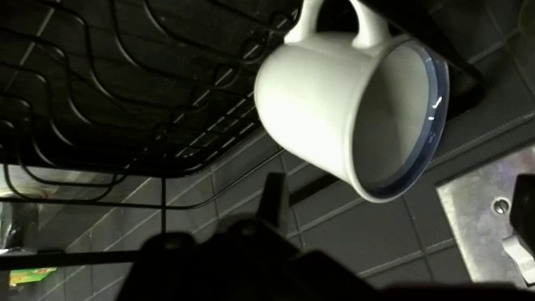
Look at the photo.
Length of the white mug (longest side)? Answer in metres. Answer in JSON. -> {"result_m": 0.113}
Would you mind estimating how wide the white mug is? Answer in metres. Answer in JSON. -> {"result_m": 0.080}
Work out which of the white mug and the screw at pixel (499, 205) is closer to the camera. Answer in JSON. -> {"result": "white mug"}
How far off is the screw at pixel (499, 205) from the white mug at pixel (353, 89)? Answer in metres. Answer in JSON. -> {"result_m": 0.109}
